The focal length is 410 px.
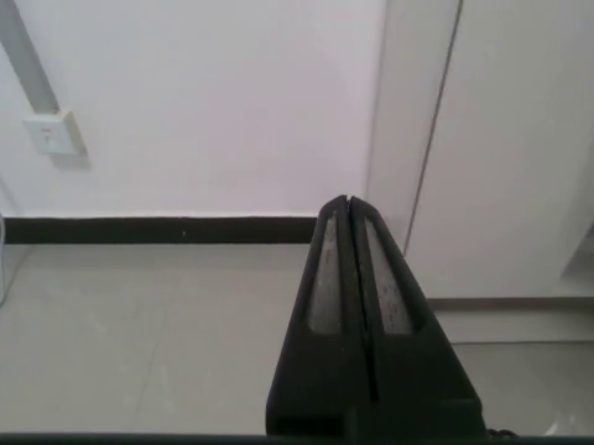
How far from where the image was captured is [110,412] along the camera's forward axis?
65.5 cm

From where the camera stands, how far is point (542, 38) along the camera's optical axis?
395 mm

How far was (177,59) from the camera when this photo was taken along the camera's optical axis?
686 millimetres

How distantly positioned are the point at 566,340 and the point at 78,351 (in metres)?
0.929

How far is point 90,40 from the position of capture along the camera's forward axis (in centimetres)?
66.8

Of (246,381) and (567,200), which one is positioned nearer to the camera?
(567,200)

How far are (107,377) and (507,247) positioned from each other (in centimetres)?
69.3

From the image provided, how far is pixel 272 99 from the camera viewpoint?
2.382 feet

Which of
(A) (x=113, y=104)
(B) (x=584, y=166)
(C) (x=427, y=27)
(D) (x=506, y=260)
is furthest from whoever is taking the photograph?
(A) (x=113, y=104)

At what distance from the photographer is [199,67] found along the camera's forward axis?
2.276 ft

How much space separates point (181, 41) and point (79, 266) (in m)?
0.519

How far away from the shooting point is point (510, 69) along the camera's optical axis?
41.5 cm

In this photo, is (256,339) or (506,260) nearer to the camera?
(506,260)

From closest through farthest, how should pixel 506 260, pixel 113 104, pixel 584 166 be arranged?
pixel 584 166
pixel 506 260
pixel 113 104

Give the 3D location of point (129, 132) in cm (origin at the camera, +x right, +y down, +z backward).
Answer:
(-31.3, -16.8, -76.4)

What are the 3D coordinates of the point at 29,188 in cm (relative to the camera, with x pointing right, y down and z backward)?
(-54.5, -6.9, -83.4)

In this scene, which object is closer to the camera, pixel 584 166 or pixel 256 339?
pixel 584 166

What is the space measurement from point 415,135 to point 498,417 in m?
0.528

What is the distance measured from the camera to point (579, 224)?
1.832ft

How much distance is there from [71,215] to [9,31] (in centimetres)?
36.8

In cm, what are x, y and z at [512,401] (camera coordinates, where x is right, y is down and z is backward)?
(38.1, 31.6, -68.2)

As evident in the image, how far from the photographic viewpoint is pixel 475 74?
41.6cm

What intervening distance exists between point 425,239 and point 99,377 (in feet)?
1.944
